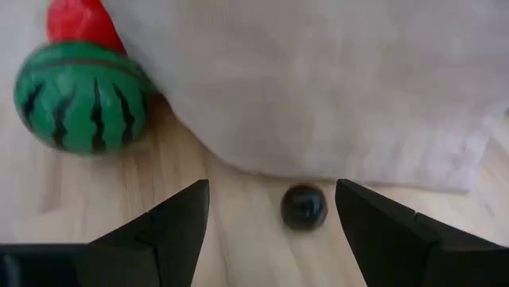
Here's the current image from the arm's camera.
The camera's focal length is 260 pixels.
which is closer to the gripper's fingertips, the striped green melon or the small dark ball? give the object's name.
The small dark ball
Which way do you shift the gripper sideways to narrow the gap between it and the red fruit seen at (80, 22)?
Left
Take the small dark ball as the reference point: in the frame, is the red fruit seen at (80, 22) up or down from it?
Up
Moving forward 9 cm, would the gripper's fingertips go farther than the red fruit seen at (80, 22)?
Yes
